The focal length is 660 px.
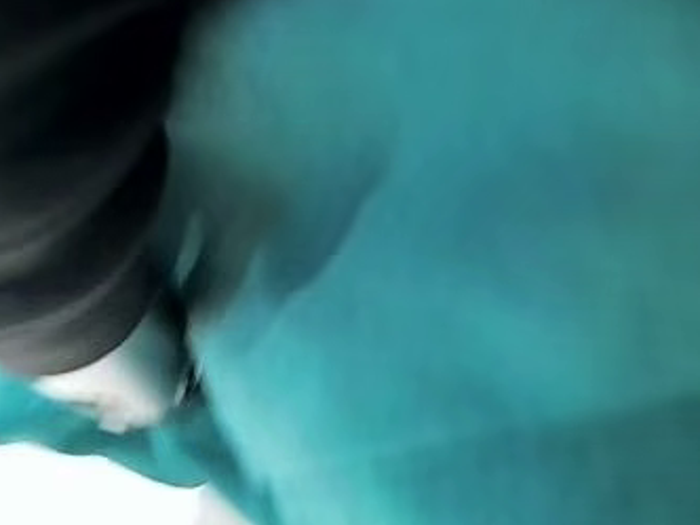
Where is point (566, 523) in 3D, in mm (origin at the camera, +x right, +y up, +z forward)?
(33, -40, 102)

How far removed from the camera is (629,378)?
0.10 meters

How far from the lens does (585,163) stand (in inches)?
3.75

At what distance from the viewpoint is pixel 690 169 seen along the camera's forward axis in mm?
91

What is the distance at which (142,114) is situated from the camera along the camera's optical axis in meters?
0.07

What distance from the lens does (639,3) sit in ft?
0.27

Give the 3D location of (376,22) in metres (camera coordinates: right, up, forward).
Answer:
(0.002, 0.026, 0.083)

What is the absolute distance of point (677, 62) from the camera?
0.09 meters

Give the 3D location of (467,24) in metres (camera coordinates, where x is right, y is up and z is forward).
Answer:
(0.012, 0.026, 0.083)

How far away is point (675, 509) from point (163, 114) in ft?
0.30

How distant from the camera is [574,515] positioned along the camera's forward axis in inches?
4.02

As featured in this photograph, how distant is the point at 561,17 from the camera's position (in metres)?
0.08

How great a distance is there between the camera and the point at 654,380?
0.10 metres
